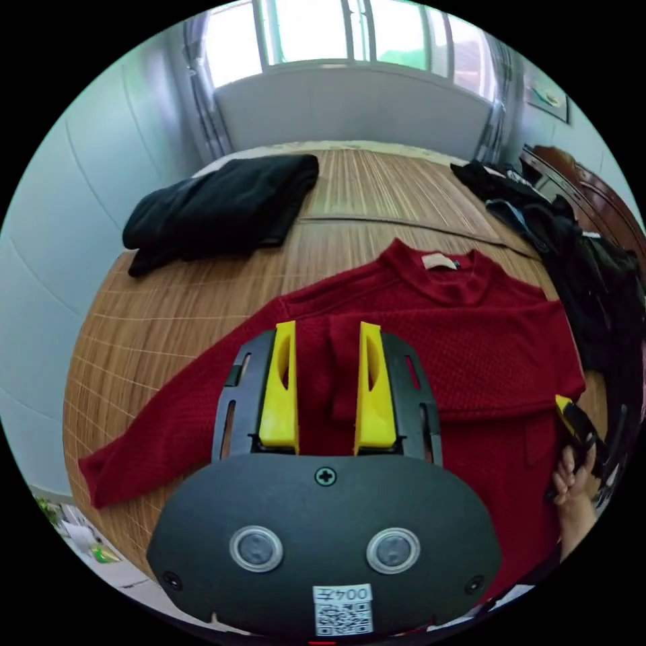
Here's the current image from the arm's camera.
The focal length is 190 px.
Q: Determine the additional camera distance of pixel (437,227) over pixel (411,254). In millimetres, please. Digits only.
A: 61
Q: Determine the additional camera distance of pixel (441,233) over pixel (417,319). In millimetres, please. Digits only.
A: 106
Q: How far away from the viewer does pixel (391,206) sit (millimetres)? Digits only.
A: 346
Q: How long would a straight line from pixel (391,206) to pixel (417,319) be (millimetres)? Digits only.
A: 291
Q: what depth is pixel (205,182) at
In millimetres, please. Digits only.
A: 298
Q: What's the depth to pixel (261,273) (millimetres)? Digits only.
A: 273
